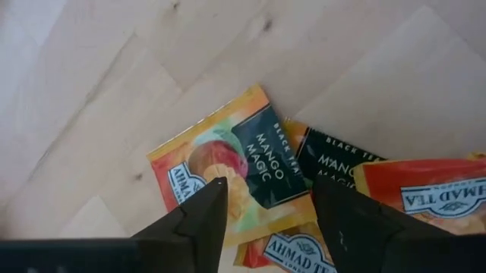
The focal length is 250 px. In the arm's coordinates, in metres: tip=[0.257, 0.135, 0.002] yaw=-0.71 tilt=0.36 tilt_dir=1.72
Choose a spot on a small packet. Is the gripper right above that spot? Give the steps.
Small packet: pixel (233, 147)
Spot straight below the gripper: (269, 179)
Gap right in the picture ≈ -0.017 m
Gap up in the picture ≈ 0.014 m
Picture right, in the arm's axes = (cos(yaw), sin(yaw)) = (cos(-0.71), sin(-0.71)) = (0.758, -0.652)
Picture up, in the arm's axes = (-sin(yaw), cos(yaw)) = (0.652, 0.758)
Move = gap right · picture right + gap up · picture up = -0.017 · (0.758, -0.652) + 0.014 · (0.652, 0.758) = (-0.004, 0.022) m
Goal = tip + move = (0.257, 0.135) + (-0.004, 0.022) = (0.253, 0.157) m
Length of the move = √((-0.004)² + 0.022²) = 0.022 m
Lined up (within 0.02 m)? 0.022 ≥ 0.02, so no
